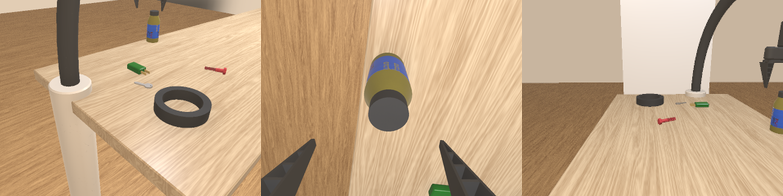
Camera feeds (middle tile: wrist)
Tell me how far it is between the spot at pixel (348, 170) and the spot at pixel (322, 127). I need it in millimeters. 428 mm
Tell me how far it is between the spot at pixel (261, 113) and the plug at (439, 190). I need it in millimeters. 1141 mm
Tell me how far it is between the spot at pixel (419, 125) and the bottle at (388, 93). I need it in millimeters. 147 mm
